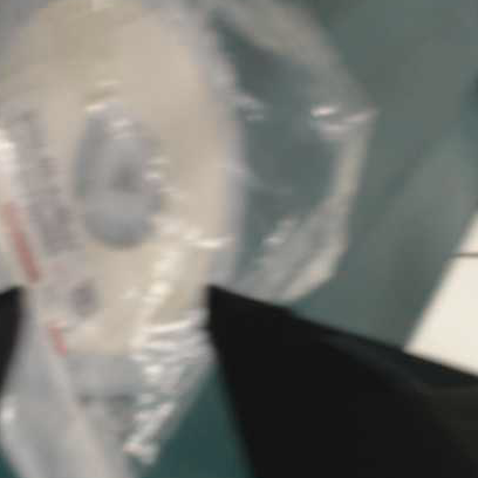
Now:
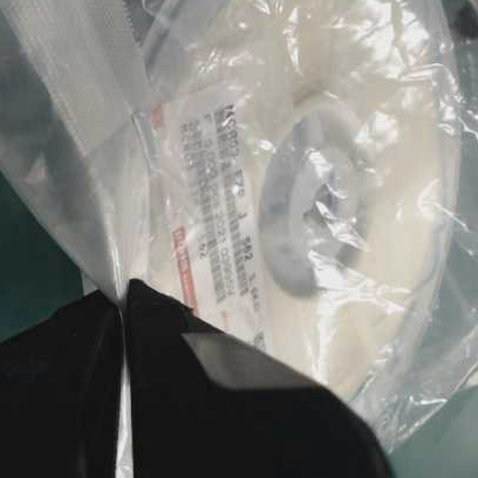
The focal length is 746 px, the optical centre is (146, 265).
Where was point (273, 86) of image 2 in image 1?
[75, 90]
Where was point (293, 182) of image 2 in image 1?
[100, 160]
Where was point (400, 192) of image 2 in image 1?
[191, 171]
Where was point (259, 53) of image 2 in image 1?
[62, 67]
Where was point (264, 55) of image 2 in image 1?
[65, 69]
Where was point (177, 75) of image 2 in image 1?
[0, 81]
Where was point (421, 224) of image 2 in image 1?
[212, 196]
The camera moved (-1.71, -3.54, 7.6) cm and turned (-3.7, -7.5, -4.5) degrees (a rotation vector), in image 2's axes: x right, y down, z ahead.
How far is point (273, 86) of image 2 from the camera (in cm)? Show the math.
Match in image 1: (75, 90)
Lens distortion: small
With the camera's turn undone = (75, 90) rotated by (3.7, 7.5, 4.5) degrees = (188, 38)
Disparity in x = 188 - 273 = -85 px
Pixels from centre = 188 - 146 = 42 px
Depth = (focal length × move right - pixels from centre × move ahead) / disparity = (746 × (-1.71) - 42 × 7.6) / (-85) = (-1275.66 - 319.2) / (-85) = -1594.86 / (-85) = 18.8 cm
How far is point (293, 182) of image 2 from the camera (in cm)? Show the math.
Match in image 1: (100, 160)
Lens distortion: small
With the camera's turn undone = (100, 160) rotated by (3.7, 7.5, 4.5) degrees = (208, 111)
Disparity in x = 208 - 293 = -85 px
Pixels from centre = 208 - 146 = 62 px
Depth = (focal length × move right - pixels from centre × move ahead) / disparity = (746 × (-1.71) - 62 × 7.6) / (-85) = (-1275.66 - 471.2) / (-85) = -1746.86 / (-85) = 20.6 cm
